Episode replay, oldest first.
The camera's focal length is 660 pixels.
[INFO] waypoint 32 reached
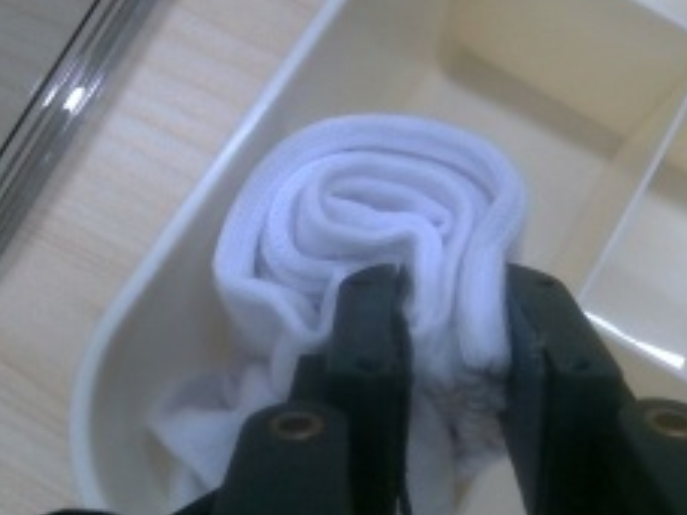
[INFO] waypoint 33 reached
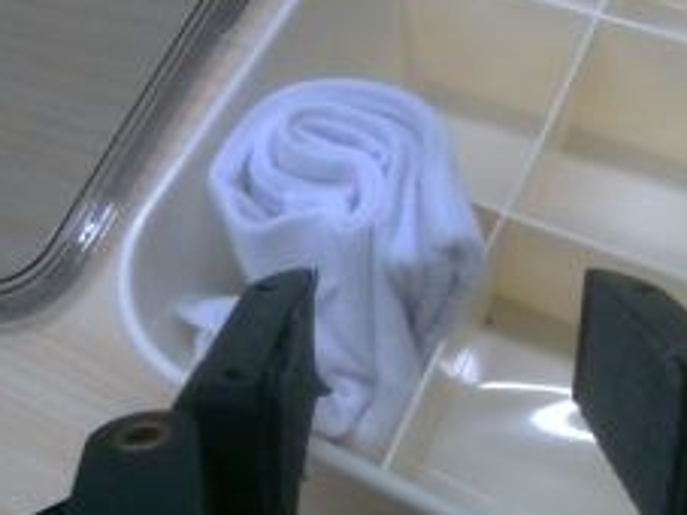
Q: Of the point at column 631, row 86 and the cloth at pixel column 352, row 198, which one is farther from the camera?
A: the point at column 631, row 86
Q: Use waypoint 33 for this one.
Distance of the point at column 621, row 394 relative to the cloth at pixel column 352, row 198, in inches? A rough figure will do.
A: 3 inches
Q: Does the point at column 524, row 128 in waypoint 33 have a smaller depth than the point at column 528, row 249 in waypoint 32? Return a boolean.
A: false
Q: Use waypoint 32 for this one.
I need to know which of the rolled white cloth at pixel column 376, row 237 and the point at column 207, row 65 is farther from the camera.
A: the point at column 207, row 65
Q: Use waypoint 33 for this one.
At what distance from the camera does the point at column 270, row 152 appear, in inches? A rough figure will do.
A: 5 inches
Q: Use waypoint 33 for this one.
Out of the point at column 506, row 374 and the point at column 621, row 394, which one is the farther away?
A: the point at column 506, row 374
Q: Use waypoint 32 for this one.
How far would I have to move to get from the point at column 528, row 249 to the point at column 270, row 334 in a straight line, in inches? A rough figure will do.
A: 4 inches
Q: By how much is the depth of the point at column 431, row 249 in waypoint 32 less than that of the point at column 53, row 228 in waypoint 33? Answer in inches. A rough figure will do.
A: 5 inches
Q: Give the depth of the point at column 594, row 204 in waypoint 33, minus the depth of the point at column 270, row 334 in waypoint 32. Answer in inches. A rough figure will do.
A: 4 inches
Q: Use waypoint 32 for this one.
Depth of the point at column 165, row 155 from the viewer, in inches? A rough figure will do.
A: 7 inches
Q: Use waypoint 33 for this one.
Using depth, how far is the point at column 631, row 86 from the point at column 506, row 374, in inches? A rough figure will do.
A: 3 inches
